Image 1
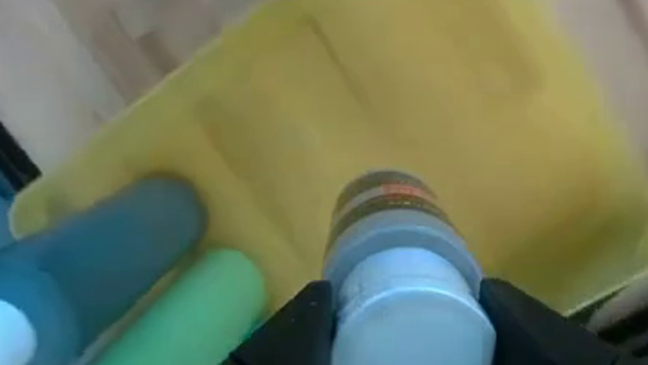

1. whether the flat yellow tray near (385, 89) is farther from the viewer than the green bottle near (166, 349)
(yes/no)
yes
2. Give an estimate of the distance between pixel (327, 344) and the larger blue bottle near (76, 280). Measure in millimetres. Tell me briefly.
Approximately 167 mm.
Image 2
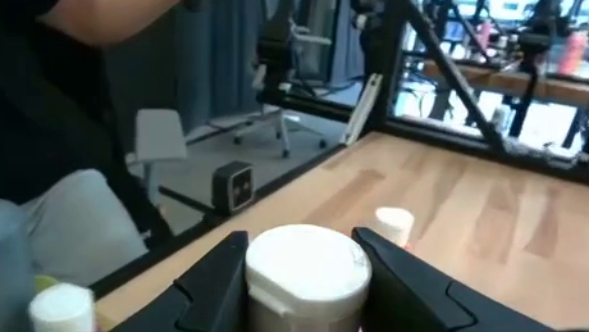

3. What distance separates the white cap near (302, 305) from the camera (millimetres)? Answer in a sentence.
It's roughly 77 mm from the lens.
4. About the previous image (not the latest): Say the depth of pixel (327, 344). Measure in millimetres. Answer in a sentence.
I'd estimate 84 mm.
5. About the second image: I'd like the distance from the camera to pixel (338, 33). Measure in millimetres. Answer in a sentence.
It's 3593 mm away.
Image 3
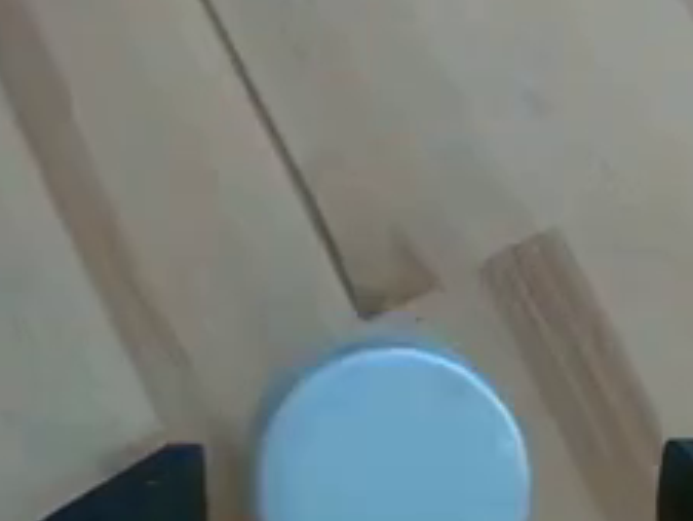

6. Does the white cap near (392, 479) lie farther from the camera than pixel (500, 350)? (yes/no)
no
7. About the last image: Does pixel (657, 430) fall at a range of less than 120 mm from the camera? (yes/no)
no
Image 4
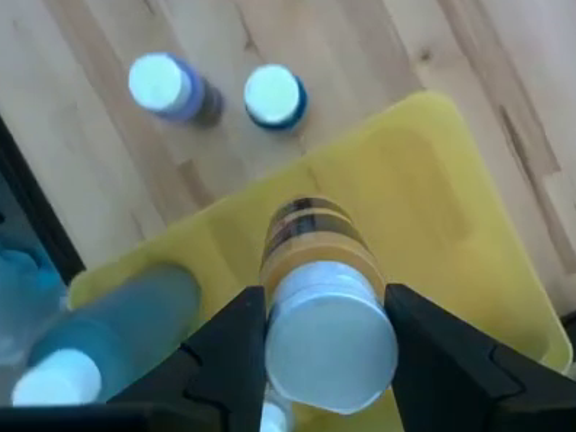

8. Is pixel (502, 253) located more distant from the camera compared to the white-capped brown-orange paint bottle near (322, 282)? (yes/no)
yes
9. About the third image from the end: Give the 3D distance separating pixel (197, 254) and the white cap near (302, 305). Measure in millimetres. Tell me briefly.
Estimated: 344 mm.
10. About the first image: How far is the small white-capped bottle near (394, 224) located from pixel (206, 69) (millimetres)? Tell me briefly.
Looks like 230 mm.
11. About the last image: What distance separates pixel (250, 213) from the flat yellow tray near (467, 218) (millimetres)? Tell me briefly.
Around 152 mm.
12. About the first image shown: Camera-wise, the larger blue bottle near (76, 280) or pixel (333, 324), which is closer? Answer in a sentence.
Pixel (333, 324) is nearer.
